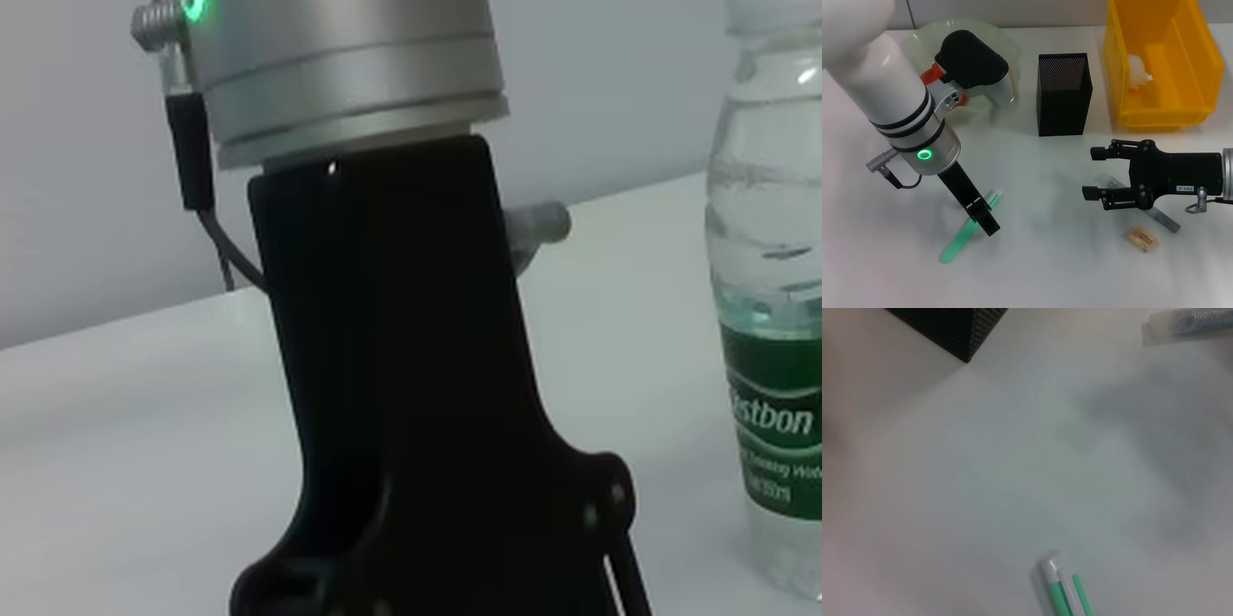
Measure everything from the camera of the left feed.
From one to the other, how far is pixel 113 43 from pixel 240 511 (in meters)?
0.31

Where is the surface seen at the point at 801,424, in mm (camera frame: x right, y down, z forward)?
(102, 30, 415)

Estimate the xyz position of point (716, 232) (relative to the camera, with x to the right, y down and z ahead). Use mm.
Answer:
(81, -20, 419)

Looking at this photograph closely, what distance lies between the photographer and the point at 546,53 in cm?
85.8

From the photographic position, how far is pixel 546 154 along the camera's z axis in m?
0.88

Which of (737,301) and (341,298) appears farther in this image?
(737,301)

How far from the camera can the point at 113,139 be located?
824 millimetres

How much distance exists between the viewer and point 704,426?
0.58 meters

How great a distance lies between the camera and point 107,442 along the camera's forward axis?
683mm

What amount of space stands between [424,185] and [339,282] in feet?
0.07

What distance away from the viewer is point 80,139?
820mm

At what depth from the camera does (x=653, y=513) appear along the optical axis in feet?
1.71

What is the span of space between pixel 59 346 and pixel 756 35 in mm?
510

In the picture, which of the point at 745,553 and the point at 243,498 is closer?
the point at 745,553

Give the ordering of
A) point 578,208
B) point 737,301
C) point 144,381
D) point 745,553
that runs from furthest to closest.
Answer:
point 578,208, point 144,381, point 745,553, point 737,301

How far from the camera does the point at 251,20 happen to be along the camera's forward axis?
0.28 metres

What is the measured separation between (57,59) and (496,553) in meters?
0.57

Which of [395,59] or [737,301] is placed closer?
[395,59]

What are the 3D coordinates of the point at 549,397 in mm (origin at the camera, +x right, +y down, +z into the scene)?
(55, 35, 635)

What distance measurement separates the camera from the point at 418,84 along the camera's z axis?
0.28 metres

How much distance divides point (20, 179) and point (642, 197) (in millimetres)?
322

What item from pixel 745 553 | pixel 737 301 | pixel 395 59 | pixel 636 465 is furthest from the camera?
pixel 636 465

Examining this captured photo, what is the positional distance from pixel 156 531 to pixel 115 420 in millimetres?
125
